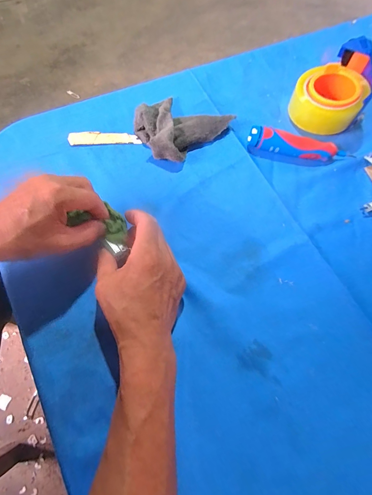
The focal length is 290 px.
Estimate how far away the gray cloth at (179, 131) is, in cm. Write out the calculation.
Opposite edges: (135, 108), (222, 133)
Physical size parallel to the image plane: about 14.2 cm
Size in the image = sqrt((222 - 135)^2 + (133 - 108)^2) = 91 px
Distance = focal length * physical size / size in the image = 290 * 14.2 / 91 = 45.3 cm
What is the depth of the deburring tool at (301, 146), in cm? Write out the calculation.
Opposite edges: (246, 141), (355, 157)
Physical size parallel to the image plane: about 16.5 cm
Size in the image = sqrt((355 - 246)^2 + (157 - 141)^2) = 110 px
Distance = focal length * physical size / size in the image = 290 * 16.5 / 110 = 43.5 cm
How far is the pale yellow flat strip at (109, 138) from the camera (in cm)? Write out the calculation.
Opposite edges: (67, 139), (137, 137)
Physical size parallel to the image plane: about 10.9 cm
Size in the image = sqrt((137 - 67)^2 + (139 - 137)^2) = 70 px
Distance = focal length * physical size / size in the image = 290 * 10.9 / 70 = 45.2 cm
